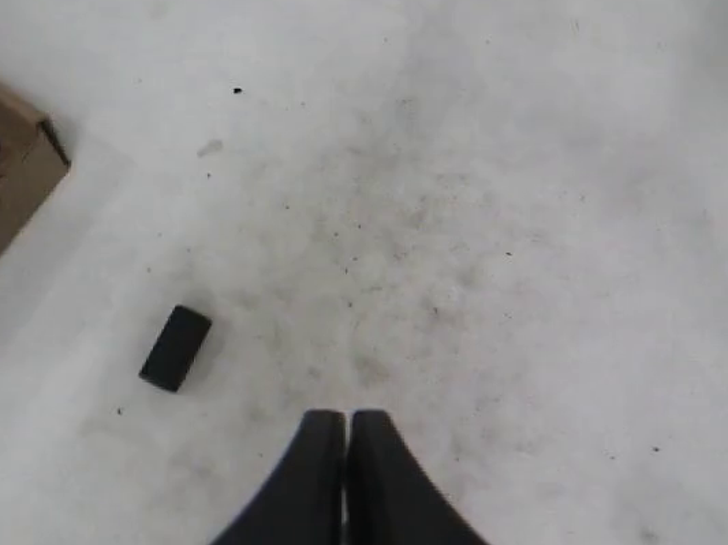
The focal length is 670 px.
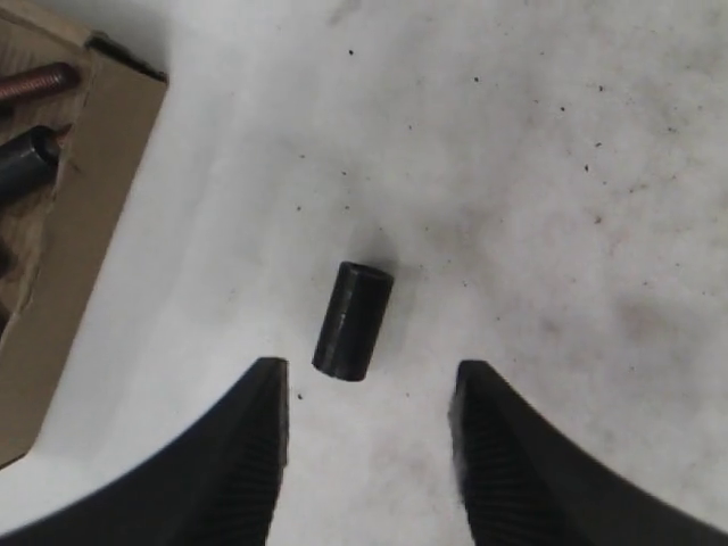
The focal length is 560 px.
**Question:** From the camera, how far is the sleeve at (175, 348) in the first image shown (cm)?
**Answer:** 28.7

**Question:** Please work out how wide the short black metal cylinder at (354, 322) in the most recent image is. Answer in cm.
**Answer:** 1.8

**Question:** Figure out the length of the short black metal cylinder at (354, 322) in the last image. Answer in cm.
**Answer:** 3.6

